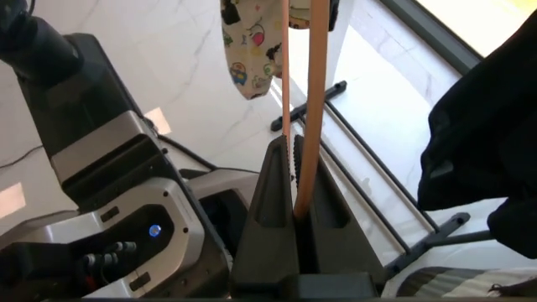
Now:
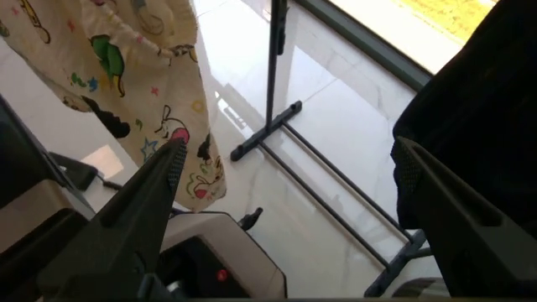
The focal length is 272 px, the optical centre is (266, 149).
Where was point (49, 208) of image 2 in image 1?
[131, 132]
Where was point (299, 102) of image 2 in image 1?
[344, 82]
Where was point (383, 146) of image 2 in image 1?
[423, 136]
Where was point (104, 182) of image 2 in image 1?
[158, 135]
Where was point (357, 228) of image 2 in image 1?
[383, 210]
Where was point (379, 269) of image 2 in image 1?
[399, 251]
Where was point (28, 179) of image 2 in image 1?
[117, 109]
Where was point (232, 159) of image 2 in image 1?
[272, 129]
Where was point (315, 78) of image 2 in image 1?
[364, 60]
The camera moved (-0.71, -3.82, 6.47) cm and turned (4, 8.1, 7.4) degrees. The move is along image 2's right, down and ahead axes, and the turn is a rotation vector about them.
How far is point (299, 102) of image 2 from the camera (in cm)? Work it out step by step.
In image 1: (344, 82)
Lens distortion: small
With the camera's turn undone = (344, 82) rotated by (-4, -8.1, -7.4) degrees = (295, 97)
Shift in y = 97 - 102 = -5 px, too small to triangulate
Depth by eye ~ 121.7 cm
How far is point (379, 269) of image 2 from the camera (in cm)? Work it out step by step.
In image 1: (399, 251)
Lens distortion: small
With the camera's turn undone = (399, 251) rotated by (-4, -8.1, -7.4) degrees = (369, 251)
Shift in y = 251 - 269 = -18 px
Pixels from centre = 251 - 149 = 102 px
Depth = (focal length * move down - pixels from centre * move ahead) / shift = (272 * (-3.82) - 102 * 6.47) / (-18) = (-1039.04 - 659.94) / (-18) = -1698.98 / (-18) = 94.4 cm
